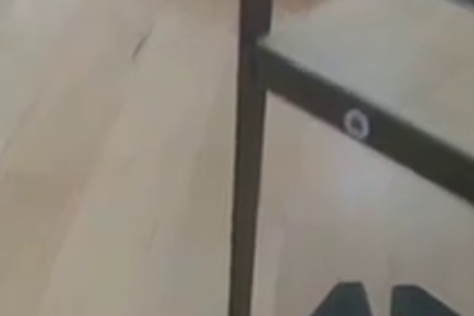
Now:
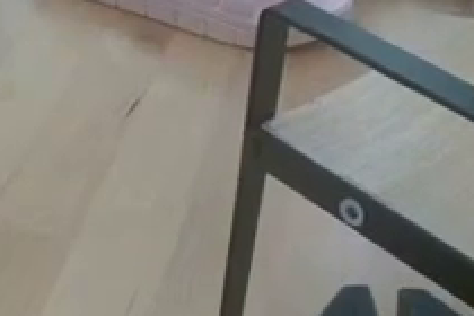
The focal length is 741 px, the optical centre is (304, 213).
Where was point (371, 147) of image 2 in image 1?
[378, 54]
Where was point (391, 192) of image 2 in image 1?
[399, 101]
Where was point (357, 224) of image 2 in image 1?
[363, 136]
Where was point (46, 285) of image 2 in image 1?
[62, 230]
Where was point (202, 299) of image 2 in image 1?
[219, 234]
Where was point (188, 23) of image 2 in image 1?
out of view
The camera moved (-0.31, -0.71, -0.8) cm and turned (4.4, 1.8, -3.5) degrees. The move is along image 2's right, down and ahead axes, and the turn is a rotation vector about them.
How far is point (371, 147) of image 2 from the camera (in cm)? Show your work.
In image 1: (378, 54)
Lens distortion: small
Corrected for the turn = (378, 54) rotated by (-4.4, -1.8, 3.5) degrees = (361, 117)
Shift in y = 117 - 147 = -30 px
Pixels from centre = 117 - 213 = -96 px
Depth = (focal length · move down - pixels from centre · move ahead) / shift = (741 · (-0.71) - (-96) · (-0.8)) / (-30) = (-526.11 - 76.8) / (-30) = -602.91 / (-30) = 20.1 cm
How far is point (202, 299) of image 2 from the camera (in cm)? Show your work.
In image 1: (219, 234)
Lens distortion: small
Corrected for the turn = (219, 234) rotated by (-4.4, -1.8, 3.5) degrees = (192, 285)
Shift in y = 285 - 299 = -14 px
Pixels from centre = 285 - 213 = 72 px
Depth = (focal length · move down - pixels from centre · move ahead) / shift = (741 · (-0.71) - 72 · (-0.8)) / (-14) = (-526.11 - (-57.6)) / (-14) = -468.51 / (-14) = 33.5 cm
